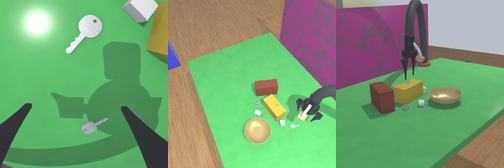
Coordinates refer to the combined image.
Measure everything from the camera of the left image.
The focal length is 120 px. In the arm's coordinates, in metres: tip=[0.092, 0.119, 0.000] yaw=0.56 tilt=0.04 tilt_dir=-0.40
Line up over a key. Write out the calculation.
Key: at (91, 126)
Where the gripper would land: (76, 87)
Error right in the picture ≈ 0.024 m
Error up in the picture ≈ -0.059 m
Picture right, in the arm's axes = (cos(yaw), sin(yaw)) = (cos(0.56), sin(0.56)) = (0.847, 0.531)
Picture up, in the arm's axes = (-sin(yaw), cos(yaw)) = (-0.531, 0.847)
Move = error right × picture right + error up × picture up = 0.024 × (0.847, 0.531) + (-0.059) × (-0.531, 0.847) = (0.052, -0.037) m
New position = tip + move = (0.092, 0.119) + (0.052, -0.037) = (0.144, 0.082) m
Length of the move = √(0.052² + (-0.037)²) = 0.064 m
Already lined up (within 0.02 m)? 0.064 ≥ 0.02, so no
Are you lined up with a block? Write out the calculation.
Block: at (140, 9)
Where the gripper would land: (76, 87)
Error right in the picture ≈ 0.062 m
Error up in the picture ≈ 0.098 m
Picture right, in the arm's axes = (cos(yaw), sin(yaw)) = (cos(0.56), sin(0.56)) = (0.847, 0.531)
Picture up, in the arm's axes = (-sin(yaw), cos(yaw)) = (-0.531, 0.847)
Move = error right × picture right + error up × picture up = 0.062 × (0.847, 0.531) + 0.098 × (-0.531, 0.847) = (0.000, 0.116) m
New position = tip + move = (0.092, 0.119) + (0.000, 0.116) = (0.092, 0.235) m
Length of the move = √(0.000² + 0.116²) = 0.116 m
Lined up (within 0.02 m)? 0.116 ≥ 0.02, so no
